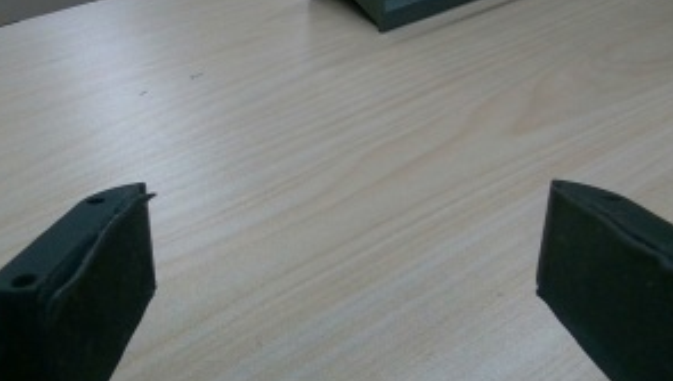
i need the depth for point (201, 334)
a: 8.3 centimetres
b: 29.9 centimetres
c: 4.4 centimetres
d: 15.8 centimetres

d: 15.8 centimetres

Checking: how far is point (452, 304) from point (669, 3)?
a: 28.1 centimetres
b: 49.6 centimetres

a: 28.1 centimetres

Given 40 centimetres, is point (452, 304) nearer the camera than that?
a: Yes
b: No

a: Yes

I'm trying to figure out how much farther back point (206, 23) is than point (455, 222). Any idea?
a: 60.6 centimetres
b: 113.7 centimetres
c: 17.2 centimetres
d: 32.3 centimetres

c: 17.2 centimetres

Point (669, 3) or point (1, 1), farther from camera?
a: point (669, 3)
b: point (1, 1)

b: point (1, 1)

